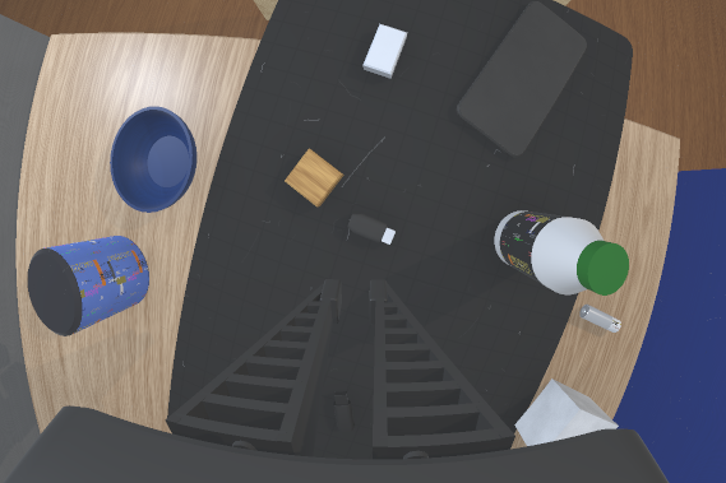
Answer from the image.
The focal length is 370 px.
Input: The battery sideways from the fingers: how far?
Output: right by 22.5 centimeters
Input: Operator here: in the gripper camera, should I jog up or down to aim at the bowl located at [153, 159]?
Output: up
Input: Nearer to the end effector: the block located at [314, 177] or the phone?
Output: the block
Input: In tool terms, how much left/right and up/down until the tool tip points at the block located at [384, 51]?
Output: right by 1.5 centimeters; up by 11.7 centimeters
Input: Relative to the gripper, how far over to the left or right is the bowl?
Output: left by 20.7 centimeters
